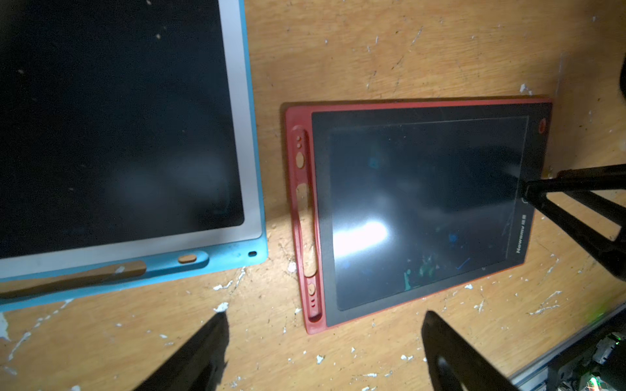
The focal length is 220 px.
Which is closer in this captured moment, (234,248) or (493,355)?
(234,248)

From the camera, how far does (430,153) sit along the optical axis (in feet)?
0.510

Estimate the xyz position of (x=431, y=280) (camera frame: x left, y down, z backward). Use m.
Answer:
(-0.094, 0.066, -0.183)

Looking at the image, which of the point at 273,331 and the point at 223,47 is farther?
the point at 273,331

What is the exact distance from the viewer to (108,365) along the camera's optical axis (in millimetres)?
125

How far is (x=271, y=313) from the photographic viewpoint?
0.149m

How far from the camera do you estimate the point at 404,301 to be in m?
0.181

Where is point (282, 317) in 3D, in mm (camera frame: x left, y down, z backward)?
(25, 78, -152)

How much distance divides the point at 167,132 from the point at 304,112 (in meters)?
0.070

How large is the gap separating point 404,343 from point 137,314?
0.201 m

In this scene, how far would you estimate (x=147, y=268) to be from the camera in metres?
0.118

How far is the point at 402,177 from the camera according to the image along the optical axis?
153 mm

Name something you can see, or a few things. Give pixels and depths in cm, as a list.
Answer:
- blue tablet (118, 142): 10.1 cm

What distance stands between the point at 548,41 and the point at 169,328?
1.073ft

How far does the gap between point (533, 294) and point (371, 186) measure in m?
0.247

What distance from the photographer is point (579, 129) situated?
0.203 m

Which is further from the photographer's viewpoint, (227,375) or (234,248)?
(227,375)

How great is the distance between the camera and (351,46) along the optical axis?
0.125 metres
